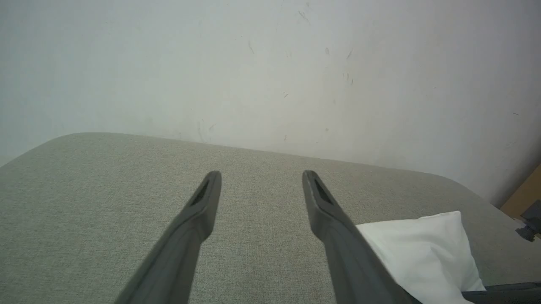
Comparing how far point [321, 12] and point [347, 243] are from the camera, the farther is point [321, 12].
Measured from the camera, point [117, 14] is 477 mm away.
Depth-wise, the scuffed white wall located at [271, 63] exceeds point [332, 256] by 484 mm.
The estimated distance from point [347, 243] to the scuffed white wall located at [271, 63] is 550 mm.
